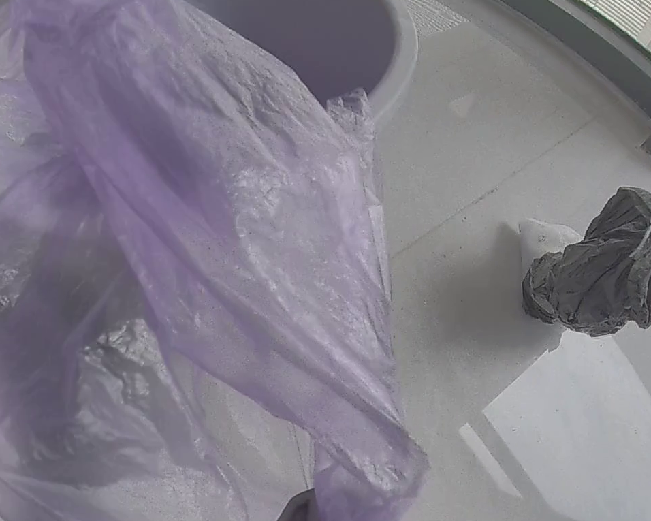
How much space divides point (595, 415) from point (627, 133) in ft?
1.411

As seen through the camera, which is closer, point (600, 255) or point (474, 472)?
point (600, 255)

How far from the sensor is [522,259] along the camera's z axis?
0.348 meters

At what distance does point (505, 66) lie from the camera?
49.3 cm

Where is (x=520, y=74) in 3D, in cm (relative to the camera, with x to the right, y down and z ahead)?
(30.0, -29.7, 48.5)

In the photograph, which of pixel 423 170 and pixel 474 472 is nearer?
pixel 474 472

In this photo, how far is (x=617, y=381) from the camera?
0.291 meters

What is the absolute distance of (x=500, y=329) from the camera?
1.067 feet

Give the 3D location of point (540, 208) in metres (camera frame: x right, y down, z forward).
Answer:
(0.251, -0.066, 0.379)

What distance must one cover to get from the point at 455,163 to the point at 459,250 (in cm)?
11.6

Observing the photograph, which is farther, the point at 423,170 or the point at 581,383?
the point at 423,170

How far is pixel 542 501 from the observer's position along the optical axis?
0.826 ft

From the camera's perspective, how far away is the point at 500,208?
38.1cm

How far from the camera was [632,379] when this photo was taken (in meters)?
0.289

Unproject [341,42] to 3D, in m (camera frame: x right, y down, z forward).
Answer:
(0.010, -0.133, 0.202)

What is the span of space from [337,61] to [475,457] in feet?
1.099

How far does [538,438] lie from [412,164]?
324mm

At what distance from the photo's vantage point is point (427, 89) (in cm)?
46.7

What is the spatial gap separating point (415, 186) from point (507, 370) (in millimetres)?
220

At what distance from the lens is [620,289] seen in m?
0.197

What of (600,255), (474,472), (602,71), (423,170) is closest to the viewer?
(600,255)

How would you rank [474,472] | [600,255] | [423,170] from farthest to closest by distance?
[423,170], [474,472], [600,255]

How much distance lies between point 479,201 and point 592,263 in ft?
0.577
